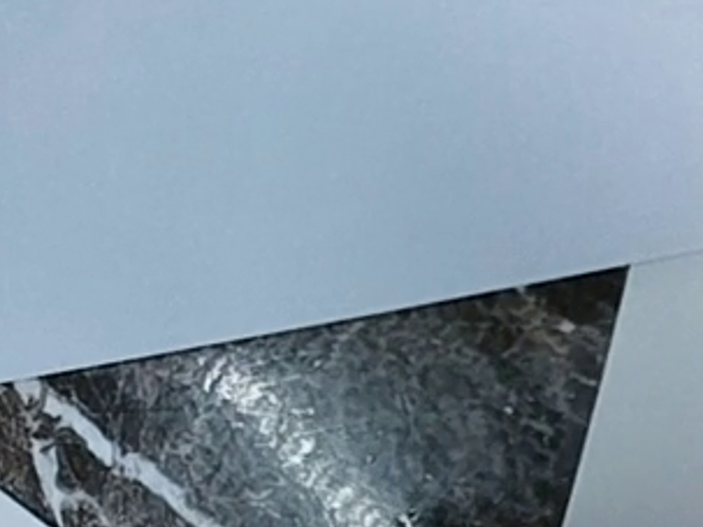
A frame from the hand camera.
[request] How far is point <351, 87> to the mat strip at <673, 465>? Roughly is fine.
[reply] 7 centimeters
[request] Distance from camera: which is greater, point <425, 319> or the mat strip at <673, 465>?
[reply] Point <425, 319>
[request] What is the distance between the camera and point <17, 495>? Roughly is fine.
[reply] 16 centimeters
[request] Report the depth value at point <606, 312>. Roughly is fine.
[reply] 10 centimeters
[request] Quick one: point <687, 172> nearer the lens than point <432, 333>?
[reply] Yes
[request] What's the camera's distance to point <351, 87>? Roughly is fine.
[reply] 12 centimeters
